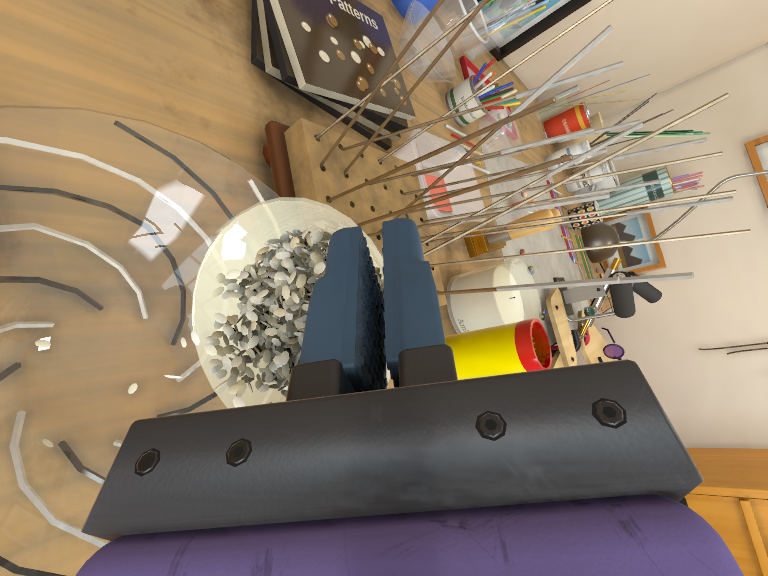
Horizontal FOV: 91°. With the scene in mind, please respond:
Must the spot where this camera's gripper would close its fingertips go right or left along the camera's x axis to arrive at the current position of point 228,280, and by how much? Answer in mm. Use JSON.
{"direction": "left", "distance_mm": 70}

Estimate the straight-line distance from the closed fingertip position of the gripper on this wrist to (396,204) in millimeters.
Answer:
300

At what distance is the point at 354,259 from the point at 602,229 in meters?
1.606

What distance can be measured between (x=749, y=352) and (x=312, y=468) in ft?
6.693

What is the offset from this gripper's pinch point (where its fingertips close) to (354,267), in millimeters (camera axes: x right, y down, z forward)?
(-8, 2, -27)

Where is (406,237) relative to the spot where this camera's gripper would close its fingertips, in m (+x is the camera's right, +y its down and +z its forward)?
(0.007, -0.007, -0.023)

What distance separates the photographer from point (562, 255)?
3.830 ft

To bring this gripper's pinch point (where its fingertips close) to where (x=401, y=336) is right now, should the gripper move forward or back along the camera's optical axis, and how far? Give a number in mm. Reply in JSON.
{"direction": "back", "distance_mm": 48}

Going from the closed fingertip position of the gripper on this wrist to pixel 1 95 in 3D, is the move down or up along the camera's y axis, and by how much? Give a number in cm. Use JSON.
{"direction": "up", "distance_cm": 10.6}

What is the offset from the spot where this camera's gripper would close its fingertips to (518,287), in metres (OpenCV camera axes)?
(0.083, 0.007, 0.099)

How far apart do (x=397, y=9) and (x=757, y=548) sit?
5.979 ft

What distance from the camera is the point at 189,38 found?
331mm

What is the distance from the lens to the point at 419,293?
91 millimetres

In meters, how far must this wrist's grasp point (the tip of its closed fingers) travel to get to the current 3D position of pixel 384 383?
0.040

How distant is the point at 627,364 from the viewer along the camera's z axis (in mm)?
62

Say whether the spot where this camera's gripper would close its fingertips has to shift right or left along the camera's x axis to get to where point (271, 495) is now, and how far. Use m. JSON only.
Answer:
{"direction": "left", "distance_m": 0.018}

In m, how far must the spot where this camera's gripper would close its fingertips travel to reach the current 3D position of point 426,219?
0.343

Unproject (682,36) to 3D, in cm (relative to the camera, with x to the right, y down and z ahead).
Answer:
(102.8, -86.6, 129.3)

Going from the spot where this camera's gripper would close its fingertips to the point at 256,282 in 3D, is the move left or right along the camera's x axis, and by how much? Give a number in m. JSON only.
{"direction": "left", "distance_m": 0.059}

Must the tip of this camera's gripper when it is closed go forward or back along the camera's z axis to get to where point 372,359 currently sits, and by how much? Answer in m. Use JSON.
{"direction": "back", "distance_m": 0.032}
